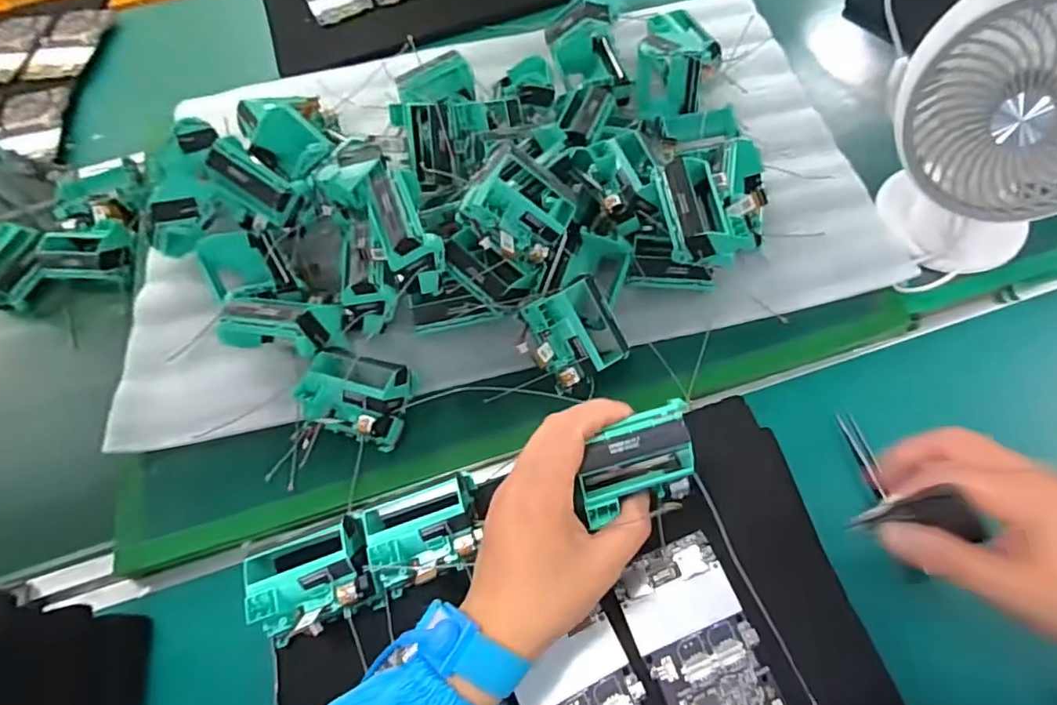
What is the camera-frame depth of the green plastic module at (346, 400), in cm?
43.2
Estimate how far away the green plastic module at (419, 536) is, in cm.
38.2
